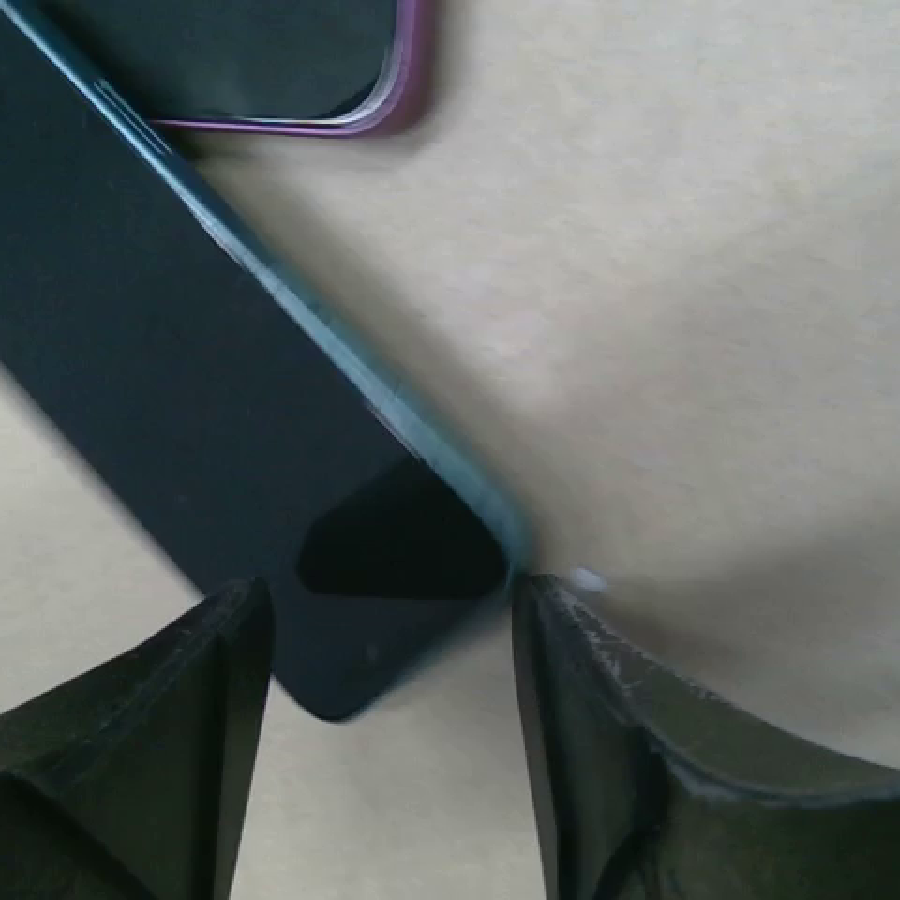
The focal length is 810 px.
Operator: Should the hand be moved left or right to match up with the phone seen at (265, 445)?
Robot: Left.
